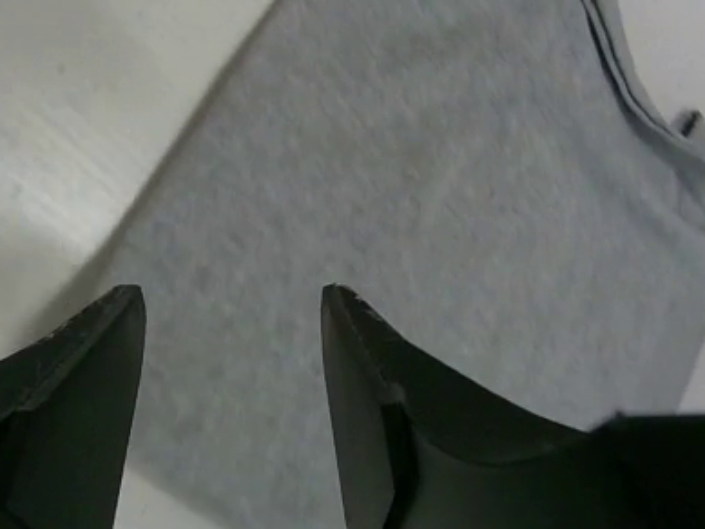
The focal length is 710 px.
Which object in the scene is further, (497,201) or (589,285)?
(589,285)

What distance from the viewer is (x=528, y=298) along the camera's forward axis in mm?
348

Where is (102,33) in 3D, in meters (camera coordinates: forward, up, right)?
(0.187, 0.065, -0.070)

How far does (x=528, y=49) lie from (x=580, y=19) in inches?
1.84

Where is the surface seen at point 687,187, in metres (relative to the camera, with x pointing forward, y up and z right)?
(0.457, 0.048, 0.201)

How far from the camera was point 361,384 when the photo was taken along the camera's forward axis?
0.327 feet

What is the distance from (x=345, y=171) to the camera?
10.10 inches

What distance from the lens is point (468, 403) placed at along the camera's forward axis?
0.086 metres

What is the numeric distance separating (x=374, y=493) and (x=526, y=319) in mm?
269

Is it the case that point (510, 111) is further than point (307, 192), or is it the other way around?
point (510, 111)

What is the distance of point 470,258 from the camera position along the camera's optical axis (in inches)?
12.35

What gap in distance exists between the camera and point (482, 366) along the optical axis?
32.9 centimetres

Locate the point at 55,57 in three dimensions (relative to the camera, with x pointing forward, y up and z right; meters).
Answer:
(0.178, 0.056, -0.080)

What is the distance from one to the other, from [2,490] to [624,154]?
0.383 m

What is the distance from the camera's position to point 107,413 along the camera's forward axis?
11.6 cm

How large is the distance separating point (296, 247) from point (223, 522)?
9.6 cm

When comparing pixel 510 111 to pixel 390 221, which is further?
pixel 510 111

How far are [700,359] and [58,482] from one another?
1.604 feet

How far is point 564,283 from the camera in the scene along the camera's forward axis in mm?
370

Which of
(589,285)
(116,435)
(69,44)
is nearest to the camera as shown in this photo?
(116,435)

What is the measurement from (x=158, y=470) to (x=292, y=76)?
135 millimetres

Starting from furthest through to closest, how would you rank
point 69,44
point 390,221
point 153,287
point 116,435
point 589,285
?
point 589,285 > point 390,221 > point 153,287 > point 69,44 > point 116,435

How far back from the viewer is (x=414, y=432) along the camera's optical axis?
0.243 ft
